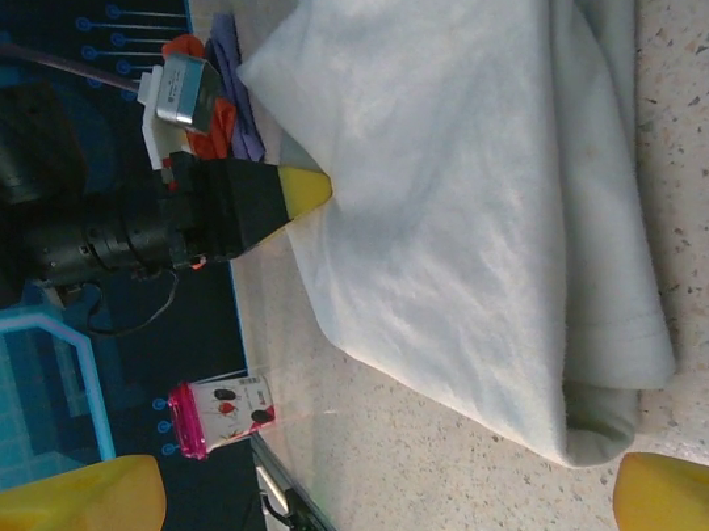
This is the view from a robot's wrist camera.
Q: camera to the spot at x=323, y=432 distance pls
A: Approximately 48 cm.
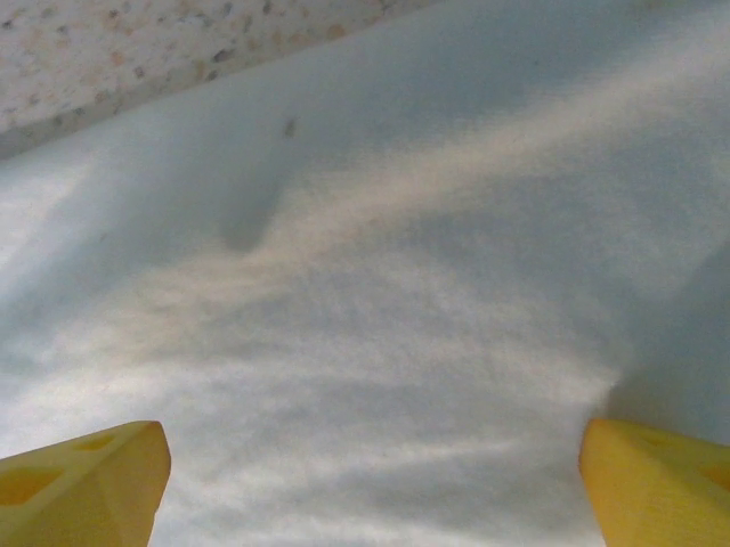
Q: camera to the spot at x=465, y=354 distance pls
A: Approximately 10 cm.
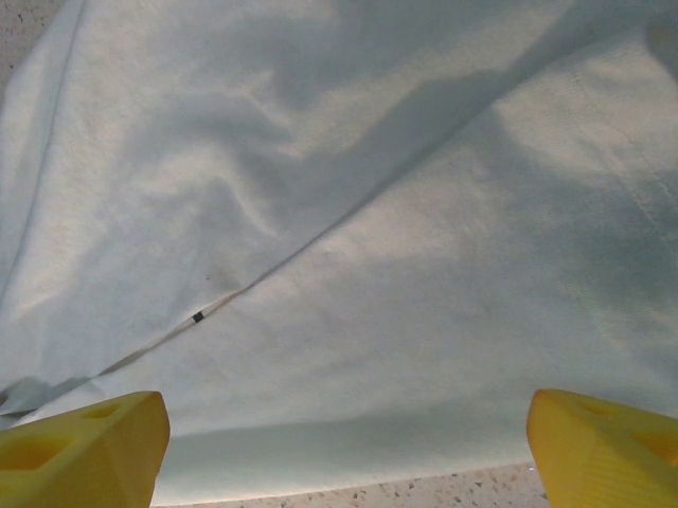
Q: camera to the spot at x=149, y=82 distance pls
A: Approximately 18 cm.
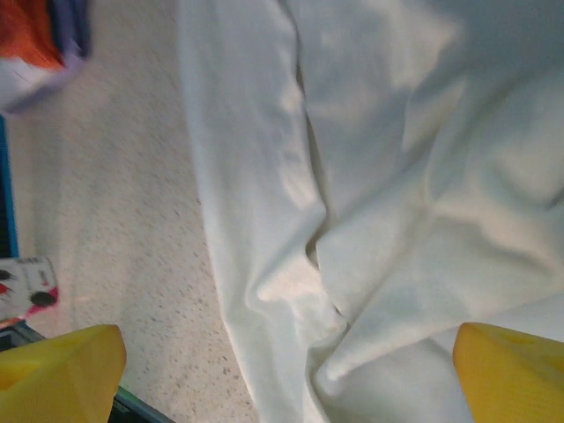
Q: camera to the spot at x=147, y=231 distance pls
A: Approximately 29 cm.
